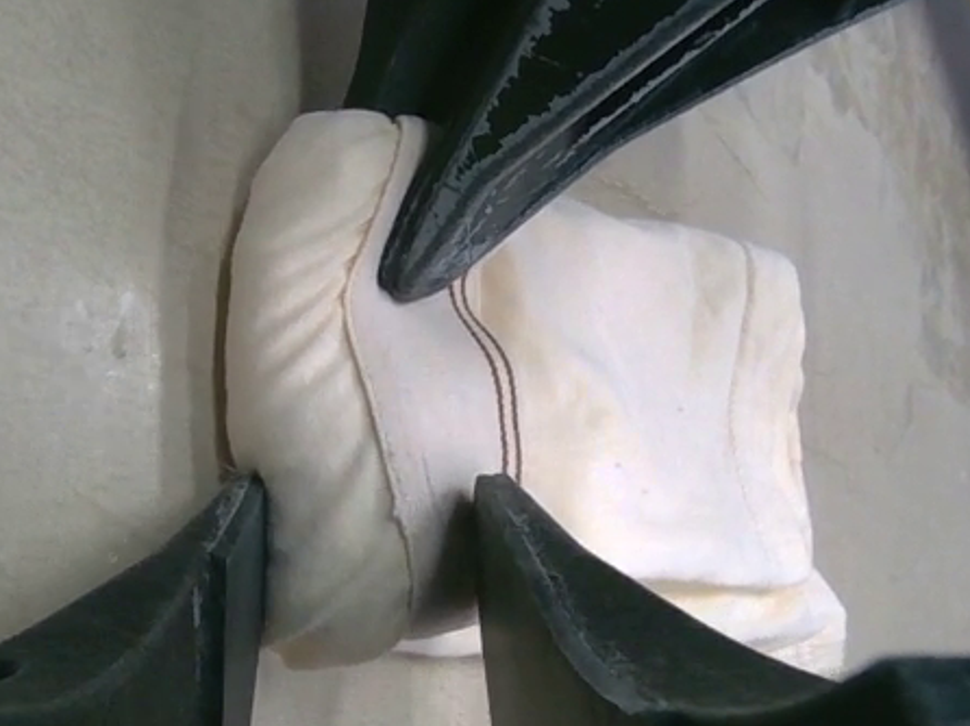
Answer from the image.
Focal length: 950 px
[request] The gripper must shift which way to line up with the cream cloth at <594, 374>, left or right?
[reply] For the cream cloth at <594, 374>, it's right.
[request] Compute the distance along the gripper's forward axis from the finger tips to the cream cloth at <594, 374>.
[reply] 41 mm forward.
